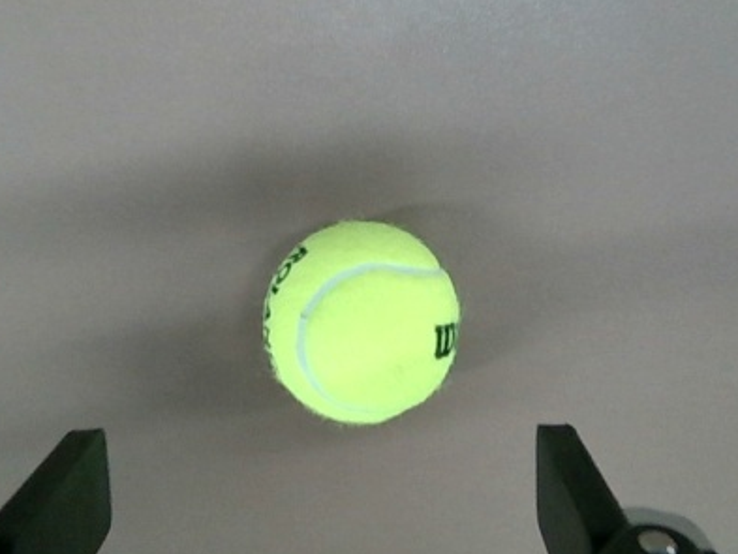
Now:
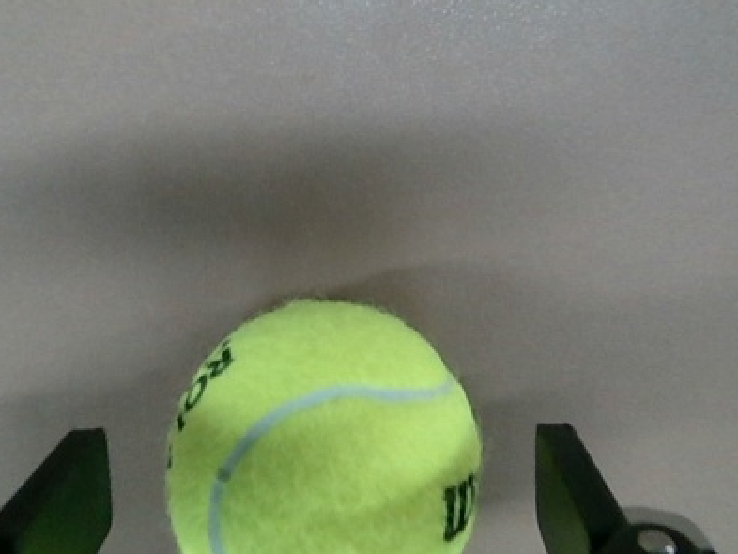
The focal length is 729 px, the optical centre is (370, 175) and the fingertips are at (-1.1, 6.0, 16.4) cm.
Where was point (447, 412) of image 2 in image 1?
[438, 283]
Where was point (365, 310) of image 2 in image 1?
[388, 227]
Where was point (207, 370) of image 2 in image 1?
[290, 260]
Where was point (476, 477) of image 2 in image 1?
[456, 326]
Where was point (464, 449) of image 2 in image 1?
[448, 306]
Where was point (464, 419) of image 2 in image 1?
[448, 288]
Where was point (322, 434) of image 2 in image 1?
[363, 289]
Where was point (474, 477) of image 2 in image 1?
[454, 326]
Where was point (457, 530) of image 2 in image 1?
[443, 353]
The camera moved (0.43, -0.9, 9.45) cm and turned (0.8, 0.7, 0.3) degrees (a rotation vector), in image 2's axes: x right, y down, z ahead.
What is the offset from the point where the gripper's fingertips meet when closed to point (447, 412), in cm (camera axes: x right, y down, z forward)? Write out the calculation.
Match in image 1: (438, 283)
Lens distortion: small
Corrected for the turn = (438, 283) rotated by (-0.8, -0.7, -0.3) degrees = (430, 293)
Disparity in y = 293 - 412 = -119 px
Pixels from centre = 293 - 175 = 118 px
Depth = (focal length × move down - pixels from centre × move ahead) / disparity = (729 × (-0.9) - 118 × 9.45) / (-119) = (-656.1 - 1115.1) / (-119) = -1771.2 / (-119) = 14.9 cm
Right of the camera = (x - centre x) × depth / focal length = (447 - 370) × 14.9 / 729 = 1.6 cm
Down from the camera = (y - centre y) × depth / focal length = (412 - 175) × 14.9 / 729 = 4.8 cm
From the fingertips = (right, down, depth) - fingertips = (1.6, 4.8, 14.9) - (-1.1, 6.0, 16.4) = (2.7, -1.2, -1.5) cm
Between the fingers? maybe
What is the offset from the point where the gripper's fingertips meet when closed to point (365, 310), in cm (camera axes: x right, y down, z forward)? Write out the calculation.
Match in image 1: (388, 227)
Lens distortion: small
Corrected for the turn = (388, 227) rotated by (-0.8, -0.7, -0.3) degrees = (379, 237)
Disparity in y = 237 - 310 = -73 px
Pixels from centre = 237 - 175 = 62 px
Depth = (focal length × move down - pixels from centre × move ahead) / disparity = (729 × (-0.9) - 62 × 9.45) / (-73) = (-656.1 - 585.9) / (-73) = -1242 / (-73) = 17.0 cm
Right of the camera = (x - centre x) × depth / focal length = (365 - 370) × 17.0 / 729 = -0.1 cm
Down from the camera = (y - centre y) × depth / focal length = (310 - 175) × 17.0 / 729 = 3.1 cm
From the fingertips = (right, down, depth) - fingertips = (-0.1, 3.1, 17.0) - (-1.1, 6.0, 16.4) = (1.0, -2.9, 0.6) cm
Between the fingers? no
